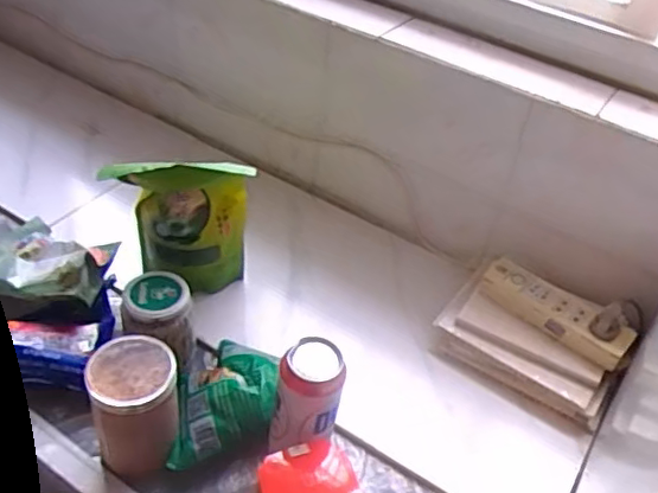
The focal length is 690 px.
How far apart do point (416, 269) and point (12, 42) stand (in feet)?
3.164

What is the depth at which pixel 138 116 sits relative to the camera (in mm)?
1232

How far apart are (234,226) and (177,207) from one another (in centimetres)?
9.0

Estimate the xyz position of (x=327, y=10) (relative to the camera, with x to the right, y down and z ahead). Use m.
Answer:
(-0.002, -0.334, 0.970)

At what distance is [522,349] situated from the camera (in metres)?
0.854

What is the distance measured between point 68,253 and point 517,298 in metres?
0.572

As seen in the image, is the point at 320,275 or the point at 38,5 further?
the point at 38,5

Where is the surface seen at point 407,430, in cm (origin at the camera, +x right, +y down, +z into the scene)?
(10.1, 23.7, 88.3)

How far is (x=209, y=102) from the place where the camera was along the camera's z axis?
117.0cm

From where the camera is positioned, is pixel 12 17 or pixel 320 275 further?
pixel 12 17

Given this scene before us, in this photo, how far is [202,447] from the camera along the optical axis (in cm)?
72.9

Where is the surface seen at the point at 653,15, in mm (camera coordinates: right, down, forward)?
(414, -294, 876)

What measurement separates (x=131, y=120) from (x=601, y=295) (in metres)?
0.826

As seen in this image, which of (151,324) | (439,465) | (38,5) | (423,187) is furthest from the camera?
(38,5)

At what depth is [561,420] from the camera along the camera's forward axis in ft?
2.681

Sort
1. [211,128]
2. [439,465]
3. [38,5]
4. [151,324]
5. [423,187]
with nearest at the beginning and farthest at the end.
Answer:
[151,324] < [439,465] < [423,187] < [211,128] < [38,5]

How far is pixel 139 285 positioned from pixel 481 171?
47.9cm

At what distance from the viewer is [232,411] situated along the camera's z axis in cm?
73.4

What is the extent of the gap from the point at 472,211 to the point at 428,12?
0.290m

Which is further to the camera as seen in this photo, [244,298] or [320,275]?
[320,275]

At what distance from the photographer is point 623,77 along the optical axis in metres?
0.901

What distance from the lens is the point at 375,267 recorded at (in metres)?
1.059

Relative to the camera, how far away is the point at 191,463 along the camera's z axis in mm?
727
